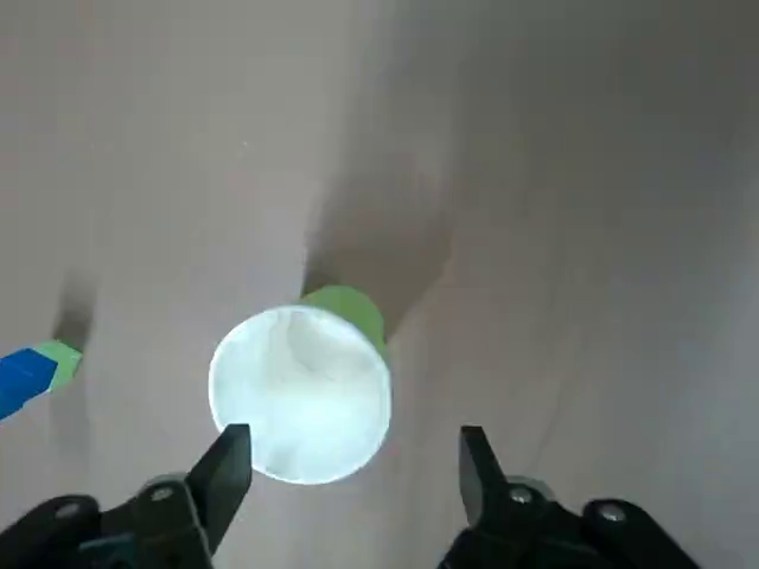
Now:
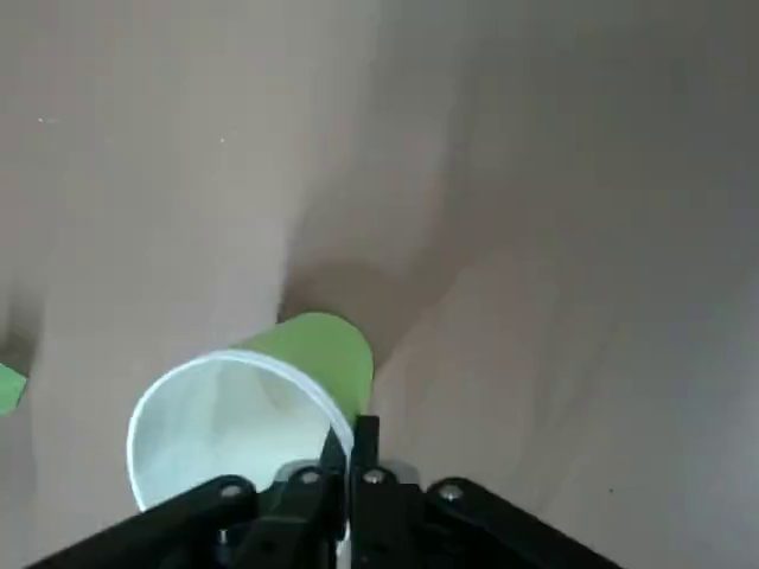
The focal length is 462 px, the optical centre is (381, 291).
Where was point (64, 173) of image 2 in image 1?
[111, 172]
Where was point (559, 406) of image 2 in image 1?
[548, 359]
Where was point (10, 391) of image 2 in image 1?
[66, 365]
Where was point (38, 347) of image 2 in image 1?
[91, 326]
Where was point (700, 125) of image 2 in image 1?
[660, 111]
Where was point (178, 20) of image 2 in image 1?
[208, 36]
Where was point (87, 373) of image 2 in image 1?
[134, 348]
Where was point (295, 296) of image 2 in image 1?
[317, 273]
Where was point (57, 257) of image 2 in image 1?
[106, 246]
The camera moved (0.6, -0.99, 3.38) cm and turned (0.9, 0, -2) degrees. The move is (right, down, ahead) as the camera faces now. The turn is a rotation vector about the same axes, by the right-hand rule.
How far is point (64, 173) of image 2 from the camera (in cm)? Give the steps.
Same point in image 1: (111, 172)
Lens distortion: small
With the camera's turn undone = (111, 172) rotated by (-0.9, 0, 2) degrees = (116, 170)
Disparity in x = 116 - 64 = 52 px
Pixels from centre = 116 - 381 = -265 px
Depth = (focal length * move right - pixels from centre * move ahead) / disparity = (462 * 0.6 - (-265) * 3.38) / 52 = (277.2 - (-895.7)) / 52 = 1172.9 / 52 = 22.6 cm
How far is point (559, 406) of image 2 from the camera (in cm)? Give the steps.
Same point in image 1: (548, 359)
Lens distortion: small
With the camera's turn undone = (548, 359) rotated by (-0.9, 0, 2) degrees = (546, 372)
Disparity in y = 372 - 406 = -34 px
Pixels from centre = 372 - 291 = 81 px
Depth = (focal length * move down - pixels from centre * move ahead) / disparity = (462 * (-0.99) - 81 * 3.38) / (-34) = (-457.38 - 273.78) / (-34) = -731.16 / (-34) = 21.5 cm
